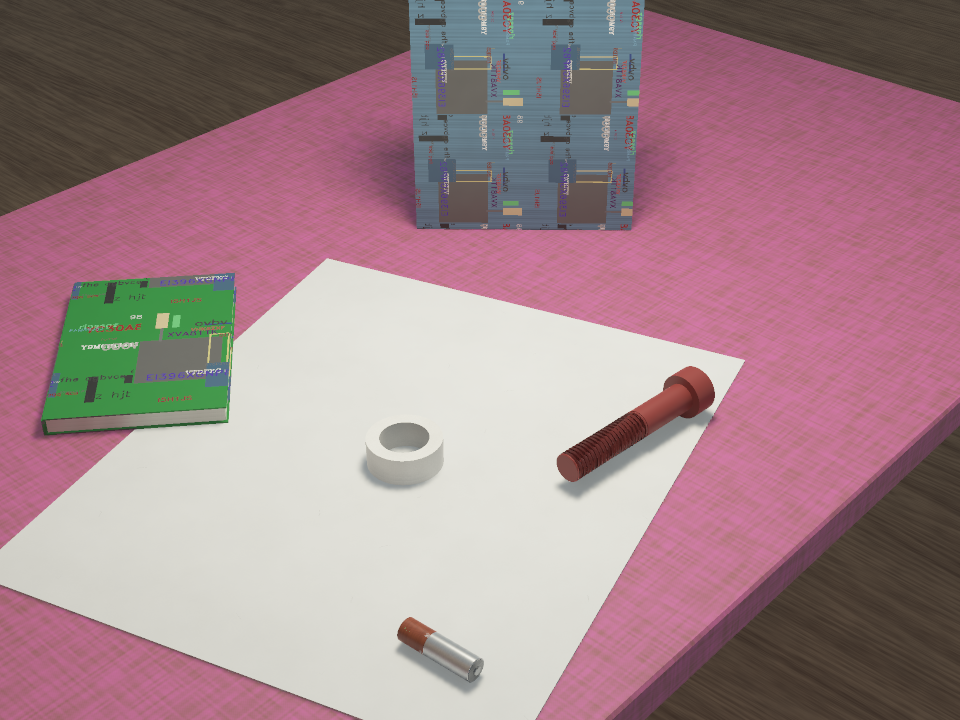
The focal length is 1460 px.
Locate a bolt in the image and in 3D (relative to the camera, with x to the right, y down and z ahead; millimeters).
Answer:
(640, 422), at (102, 40, 927)

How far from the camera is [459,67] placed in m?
1.110

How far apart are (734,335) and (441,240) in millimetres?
259

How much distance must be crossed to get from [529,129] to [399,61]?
388 millimetres

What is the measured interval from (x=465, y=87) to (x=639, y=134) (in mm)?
269

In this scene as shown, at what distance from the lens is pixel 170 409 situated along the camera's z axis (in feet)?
3.145

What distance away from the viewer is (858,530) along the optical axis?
1813mm

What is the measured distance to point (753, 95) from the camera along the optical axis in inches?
55.40

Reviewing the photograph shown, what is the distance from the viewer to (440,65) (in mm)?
1109

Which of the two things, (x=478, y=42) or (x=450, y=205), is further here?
(x=450, y=205)

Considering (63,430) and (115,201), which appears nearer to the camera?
(63,430)

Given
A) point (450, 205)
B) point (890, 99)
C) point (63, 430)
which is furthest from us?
point (890, 99)

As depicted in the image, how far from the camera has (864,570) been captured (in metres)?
1.753

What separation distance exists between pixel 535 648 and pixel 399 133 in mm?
667

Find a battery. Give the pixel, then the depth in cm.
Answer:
[440, 649], 77.6 cm

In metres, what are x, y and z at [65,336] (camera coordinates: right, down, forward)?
(-0.294, -0.017, 1.033)

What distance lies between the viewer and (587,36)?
3.587 ft

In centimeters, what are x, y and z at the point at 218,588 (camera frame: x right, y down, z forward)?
(-15.0, 13.1, 83.5)

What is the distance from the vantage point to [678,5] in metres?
3.338
